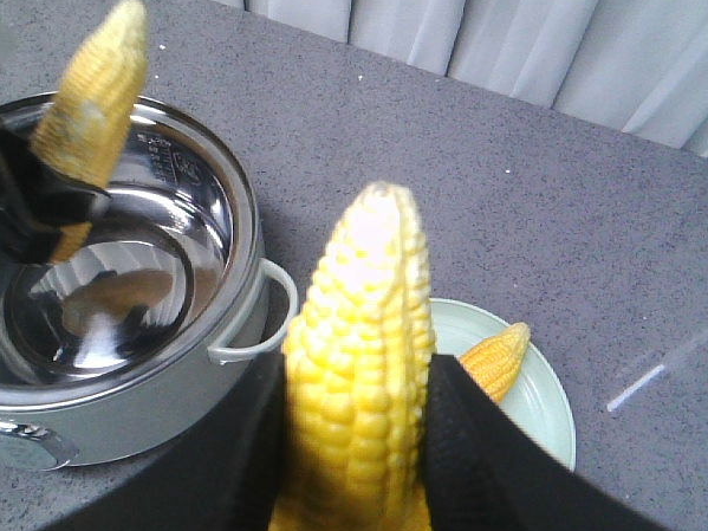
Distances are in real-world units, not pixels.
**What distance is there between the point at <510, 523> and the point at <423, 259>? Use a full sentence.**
In the real scene, the point at <510, 523> and the point at <423, 259> are separated by 5.6 cm, point to point.

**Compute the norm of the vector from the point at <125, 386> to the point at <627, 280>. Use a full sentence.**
The distance from the point at <125, 386> to the point at <627, 280> is 43.0 cm.

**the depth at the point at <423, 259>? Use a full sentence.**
From the lens, the point at <423, 259> is about 11.4 cm away.

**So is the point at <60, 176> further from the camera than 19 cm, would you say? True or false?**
True

